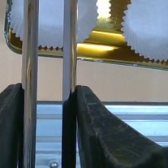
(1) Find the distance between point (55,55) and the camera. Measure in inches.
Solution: approx. 10.5 inches
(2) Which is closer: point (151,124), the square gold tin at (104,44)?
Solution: the square gold tin at (104,44)
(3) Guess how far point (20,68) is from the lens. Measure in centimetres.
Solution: approx. 31.3 centimetres
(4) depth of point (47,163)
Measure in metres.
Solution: approx. 0.364 metres
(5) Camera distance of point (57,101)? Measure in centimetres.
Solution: approx. 33.2 centimetres
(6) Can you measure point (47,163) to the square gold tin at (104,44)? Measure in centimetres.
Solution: approx. 16.2 centimetres
